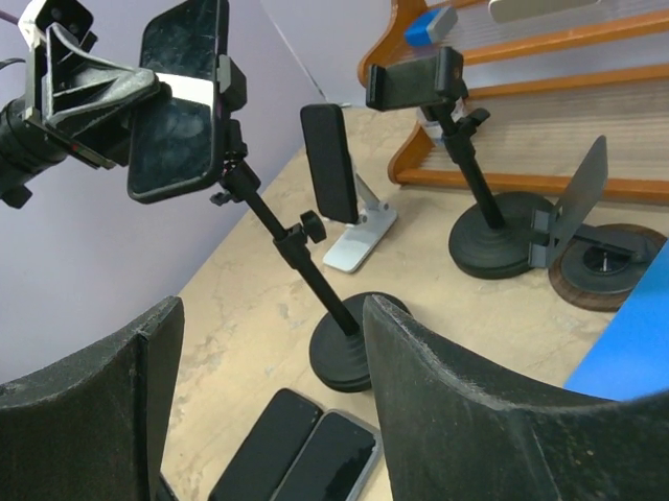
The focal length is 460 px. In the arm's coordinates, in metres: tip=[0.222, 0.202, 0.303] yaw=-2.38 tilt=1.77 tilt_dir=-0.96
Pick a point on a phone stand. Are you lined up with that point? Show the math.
Phone stand: at (421, 84)
Going straight down, the gripper lands: below the picture
Gap right in the picture: about 0.092 m
Gap up in the picture: about 0.251 m
Picture right, in the arm's axes = (cos(yaw), sin(yaw)) = (cos(-2.38), sin(-2.38)) = (-0.724, -0.690)
Picture up, in the arm's axes = (-sin(yaw), cos(yaw)) = (0.690, -0.724)
Move = gap right * picture right + gap up * picture up = 0.092 * (-0.724, -0.690) + 0.251 * (0.690, -0.724) = (0.107, -0.245) m
New position = tip + move = (0.222, 0.202) + (0.107, -0.245) = (0.329, -0.043) m
Length of the move = sqrt(0.107^2 + (-0.245)^2) = 0.267 m
Lined up (within 0.02 m)? 0.267 >= 0.02, so no
